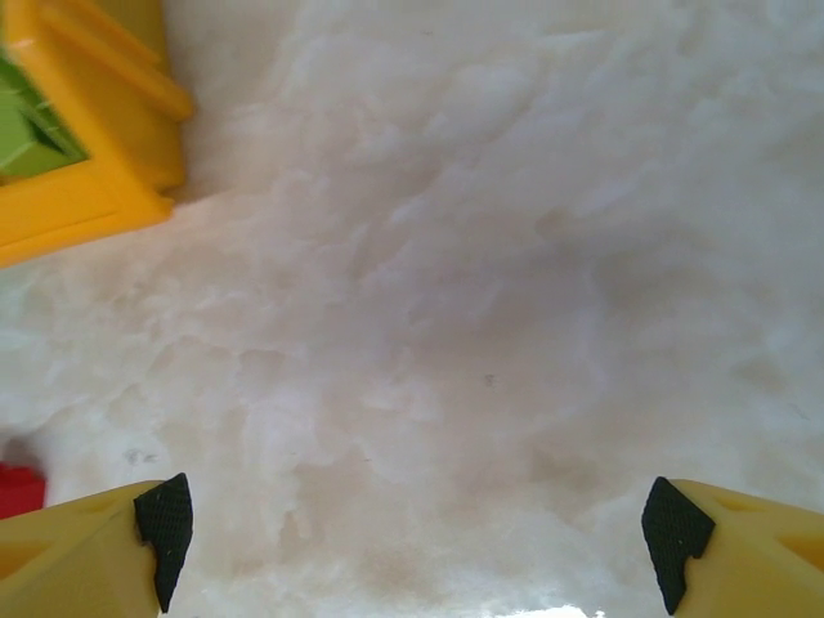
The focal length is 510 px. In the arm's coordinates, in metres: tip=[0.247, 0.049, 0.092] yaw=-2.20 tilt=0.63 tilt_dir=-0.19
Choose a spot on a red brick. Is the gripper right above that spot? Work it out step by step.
Red brick: at (16, 491)
Spot straight below the gripper: (487, 443)
Offset right in the image ≈ -0.197 m
Offset up in the image ≈ -0.025 m
Image right, in the arm's axes = (cos(yaw), sin(yaw)) = (cos(-2.20), sin(-2.20)) = (-0.589, -0.808)
Image up, in the arm's axes = (-sin(yaw), cos(yaw)) = (0.808, -0.589)
Move = offset right * image right + offset up * image up = -0.197 * (-0.589, -0.808) + (-0.025) * (0.808, -0.589) = (0.096, 0.174) m
New position = tip + move = (0.247, 0.049) + (0.096, 0.174) = (0.343, 0.223) m
Length of the move = sqrt(0.096^2 + 0.174^2) = 0.199 m
Lined up (within 0.02 m)? 0.199 >= 0.02, so no
